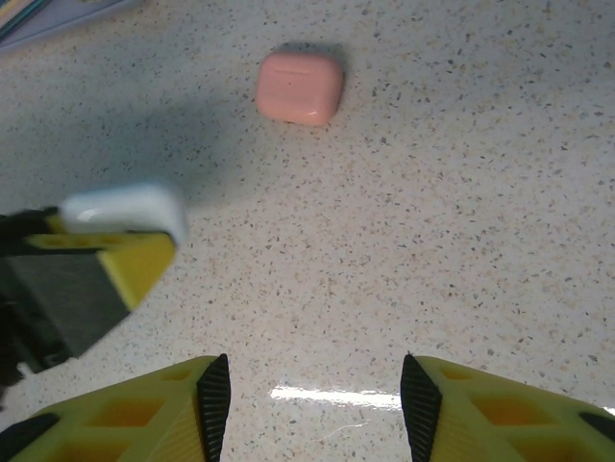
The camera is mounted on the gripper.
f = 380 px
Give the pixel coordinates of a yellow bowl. not in this picture
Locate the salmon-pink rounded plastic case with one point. <300, 87>
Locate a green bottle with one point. green bottle not visible
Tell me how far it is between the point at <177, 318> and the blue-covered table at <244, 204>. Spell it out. no blue-covered table in this image
